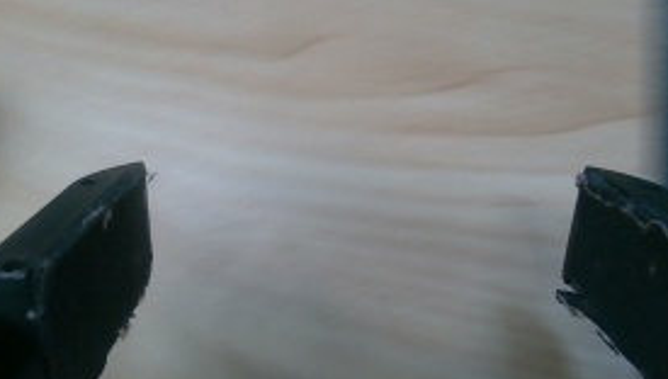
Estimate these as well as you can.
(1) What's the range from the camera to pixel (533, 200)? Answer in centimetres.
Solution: 12.8 centimetres.
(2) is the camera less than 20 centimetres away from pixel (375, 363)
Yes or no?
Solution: Yes.
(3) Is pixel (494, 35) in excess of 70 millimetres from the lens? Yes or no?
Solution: Yes.
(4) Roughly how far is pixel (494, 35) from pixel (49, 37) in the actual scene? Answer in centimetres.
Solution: 14.7 centimetres.
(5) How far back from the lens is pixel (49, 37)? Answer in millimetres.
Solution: 175 millimetres.
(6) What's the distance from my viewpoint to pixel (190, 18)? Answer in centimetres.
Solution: 17.4 centimetres.
